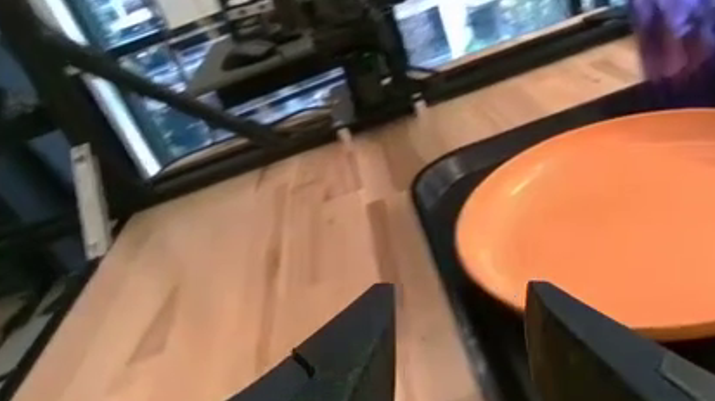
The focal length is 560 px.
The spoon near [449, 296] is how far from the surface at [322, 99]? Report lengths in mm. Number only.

no spoon visible

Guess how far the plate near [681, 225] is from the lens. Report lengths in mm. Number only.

360

